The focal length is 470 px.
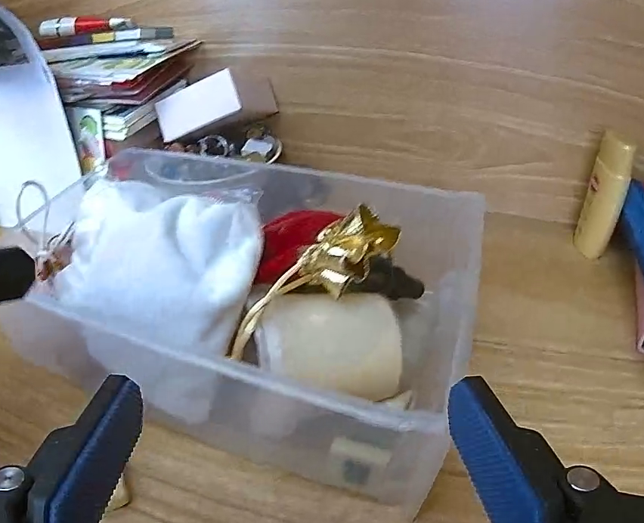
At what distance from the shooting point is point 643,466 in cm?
19.1

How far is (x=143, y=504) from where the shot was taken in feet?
0.60

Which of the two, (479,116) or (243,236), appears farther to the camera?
(479,116)

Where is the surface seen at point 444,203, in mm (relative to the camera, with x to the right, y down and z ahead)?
(72, -34, 265)

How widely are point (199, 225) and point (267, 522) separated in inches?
5.34

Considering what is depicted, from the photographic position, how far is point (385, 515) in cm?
18.5

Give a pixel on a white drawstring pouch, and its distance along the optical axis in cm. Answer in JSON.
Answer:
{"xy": [156, 282], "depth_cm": 18.3}

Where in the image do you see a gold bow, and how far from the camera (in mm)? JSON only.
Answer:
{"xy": [354, 245], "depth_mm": 197}

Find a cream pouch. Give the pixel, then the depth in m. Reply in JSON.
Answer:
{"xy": [330, 342], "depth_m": 0.191}

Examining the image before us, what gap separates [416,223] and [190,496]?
19.8 cm

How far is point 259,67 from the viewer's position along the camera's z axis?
1.217ft

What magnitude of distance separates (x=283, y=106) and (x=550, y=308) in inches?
10.60

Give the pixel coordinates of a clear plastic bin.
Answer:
[269, 427]

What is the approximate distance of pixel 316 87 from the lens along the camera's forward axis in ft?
1.22

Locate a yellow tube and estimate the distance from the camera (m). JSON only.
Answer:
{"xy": [602, 192], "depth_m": 0.308}

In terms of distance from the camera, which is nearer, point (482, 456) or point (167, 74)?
point (482, 456)

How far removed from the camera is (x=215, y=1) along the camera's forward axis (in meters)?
0.34

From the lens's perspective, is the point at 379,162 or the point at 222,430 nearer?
the point at 222,430

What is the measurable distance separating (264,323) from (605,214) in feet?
0.93

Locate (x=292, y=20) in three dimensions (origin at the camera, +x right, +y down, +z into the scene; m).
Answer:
(-0.022, -0.195, 0.341)

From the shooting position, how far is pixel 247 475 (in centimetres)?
20.1

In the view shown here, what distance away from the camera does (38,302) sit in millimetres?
187
